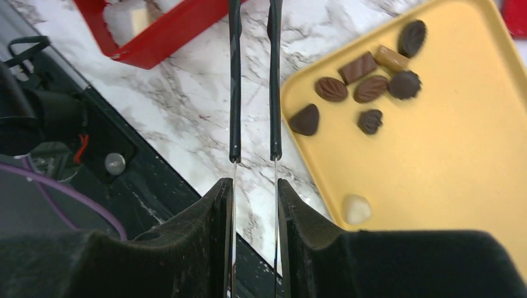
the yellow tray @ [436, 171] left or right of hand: Right
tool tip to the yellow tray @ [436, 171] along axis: 8.1 cm
